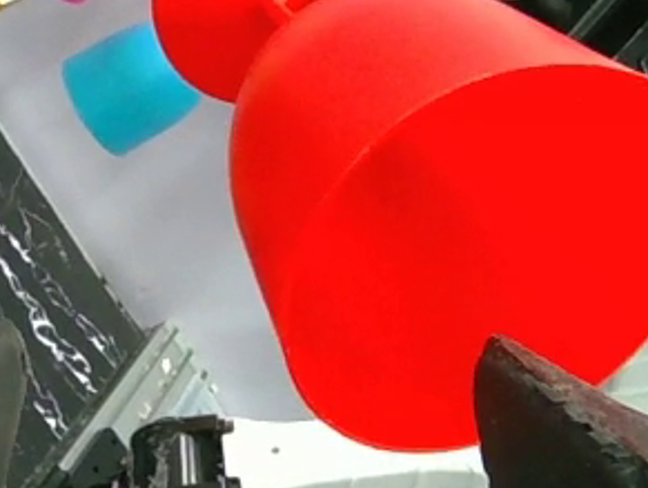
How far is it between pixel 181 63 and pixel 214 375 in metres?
0.677

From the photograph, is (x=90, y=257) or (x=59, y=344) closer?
(x=59, y=344)

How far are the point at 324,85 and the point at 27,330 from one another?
2.025 ft

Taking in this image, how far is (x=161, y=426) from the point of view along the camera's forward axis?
0.612 metres

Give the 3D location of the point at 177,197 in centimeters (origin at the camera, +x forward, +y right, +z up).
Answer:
(85.2, -14.5, 4.6)

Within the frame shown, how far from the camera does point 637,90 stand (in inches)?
6.00

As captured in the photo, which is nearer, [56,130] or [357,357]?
[357,357]

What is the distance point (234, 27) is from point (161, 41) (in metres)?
0.024

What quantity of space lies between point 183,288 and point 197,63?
0.625 metres

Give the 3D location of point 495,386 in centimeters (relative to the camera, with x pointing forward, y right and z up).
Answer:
(13.4, 2.6, -2.1)

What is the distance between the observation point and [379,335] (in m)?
0.181

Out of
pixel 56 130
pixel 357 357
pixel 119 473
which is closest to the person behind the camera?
pixel 357 357

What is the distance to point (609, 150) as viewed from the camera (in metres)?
0.167

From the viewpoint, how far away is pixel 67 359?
29.29 inches

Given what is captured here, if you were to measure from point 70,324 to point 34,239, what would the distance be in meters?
0.084

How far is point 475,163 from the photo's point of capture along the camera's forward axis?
18.7cm

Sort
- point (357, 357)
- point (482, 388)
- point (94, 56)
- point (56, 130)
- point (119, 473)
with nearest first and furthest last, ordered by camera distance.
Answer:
1. point (482, 388)
2. point (357, 357)
3. point (94, 56)
4. point (119, 473)
5. point (56, 130)

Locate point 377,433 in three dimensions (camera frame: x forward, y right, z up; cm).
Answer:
(17.0, 1.0, -3.6)

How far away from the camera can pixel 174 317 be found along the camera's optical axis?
91.0 centimetres

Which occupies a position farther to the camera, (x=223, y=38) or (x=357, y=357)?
(x=223, y=38)

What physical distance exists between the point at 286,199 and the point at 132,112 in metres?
0.463

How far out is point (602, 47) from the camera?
0.323 m

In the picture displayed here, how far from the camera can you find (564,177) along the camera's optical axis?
177 mm
